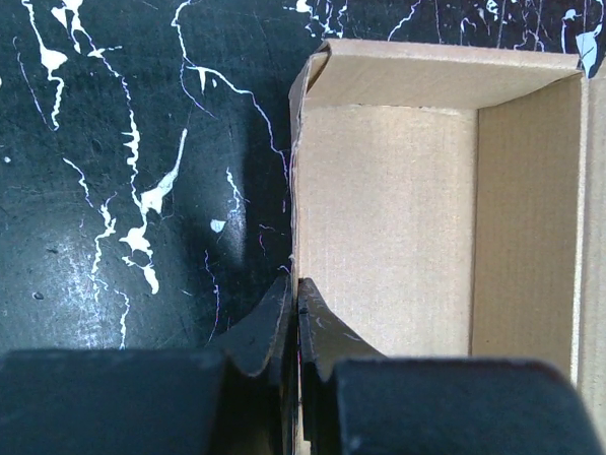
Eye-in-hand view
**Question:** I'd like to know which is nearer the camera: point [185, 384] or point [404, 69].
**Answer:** Point [185, 384]

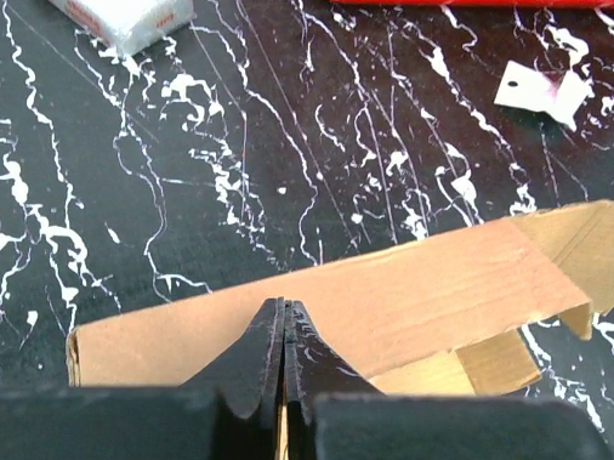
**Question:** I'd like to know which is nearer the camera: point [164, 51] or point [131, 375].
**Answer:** Point [131, 375]

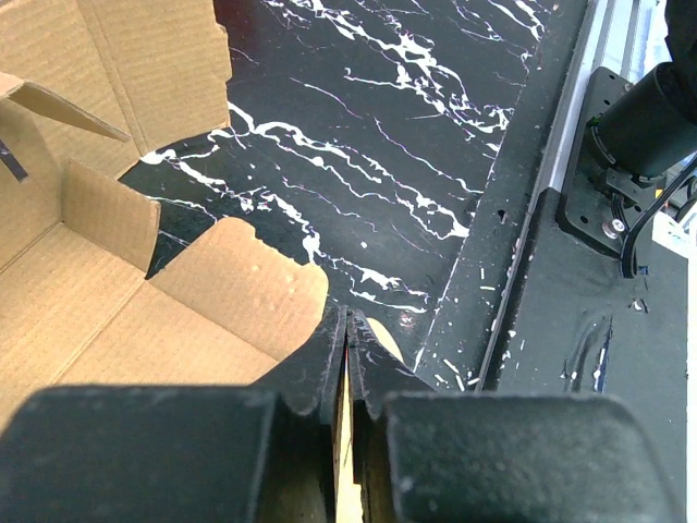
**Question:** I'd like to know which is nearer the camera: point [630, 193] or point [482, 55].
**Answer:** Point [630, 193]

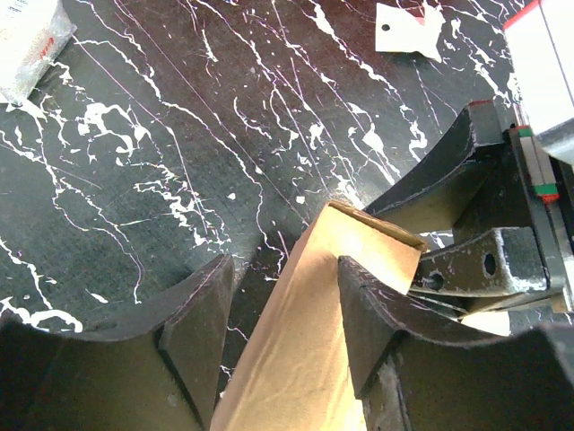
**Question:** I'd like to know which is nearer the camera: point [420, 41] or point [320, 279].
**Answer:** Point [320, 279]

